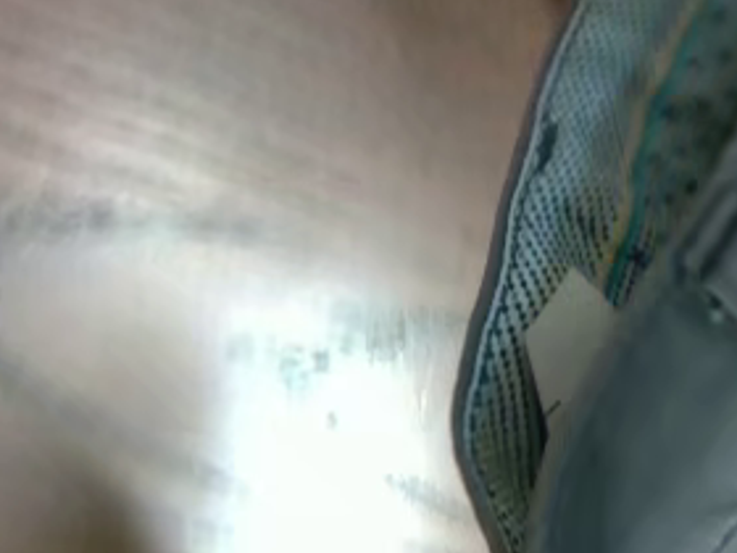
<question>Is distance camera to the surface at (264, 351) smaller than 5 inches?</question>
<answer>No</answer>
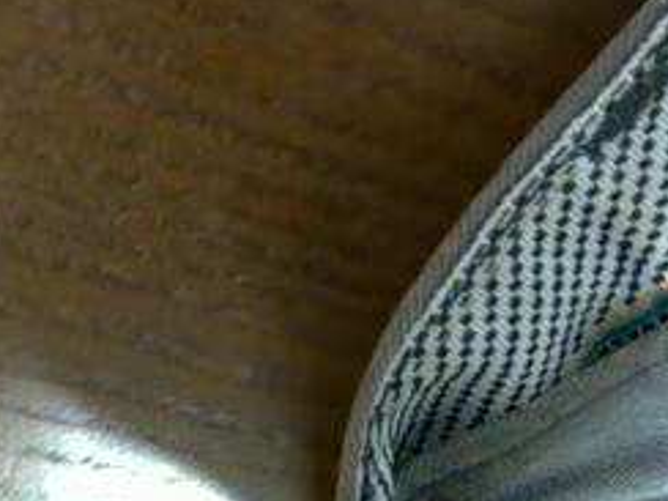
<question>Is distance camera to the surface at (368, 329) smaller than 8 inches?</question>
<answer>Yes</answer>
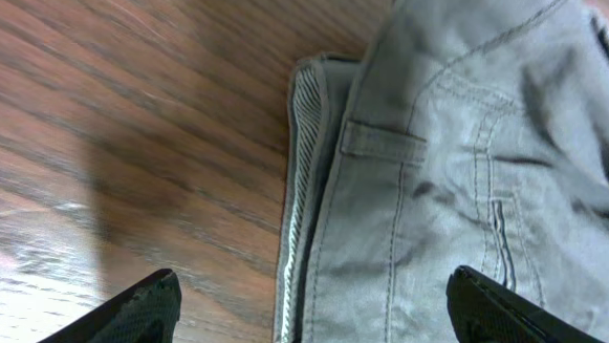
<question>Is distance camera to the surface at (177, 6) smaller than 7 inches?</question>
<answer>Yes</answer>
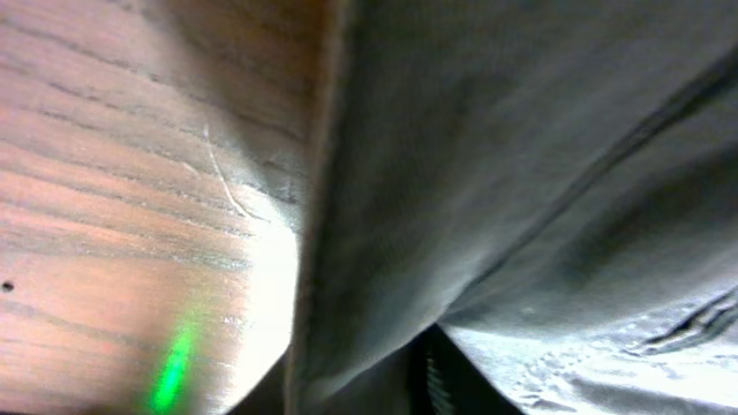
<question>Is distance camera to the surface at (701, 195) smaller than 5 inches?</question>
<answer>Yes</answer>
